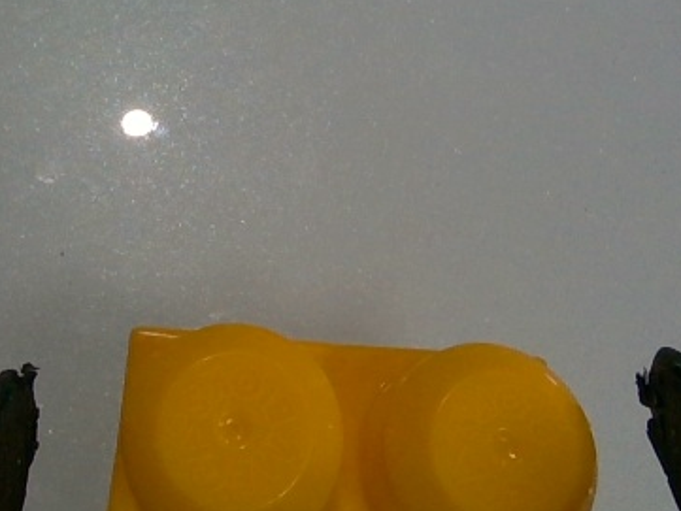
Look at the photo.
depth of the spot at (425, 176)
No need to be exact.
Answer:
7 inches
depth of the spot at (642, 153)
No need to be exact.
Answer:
8 inches
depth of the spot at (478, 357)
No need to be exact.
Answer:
4 inches
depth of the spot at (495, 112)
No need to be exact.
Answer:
7 inches
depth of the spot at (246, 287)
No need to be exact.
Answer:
6 inches
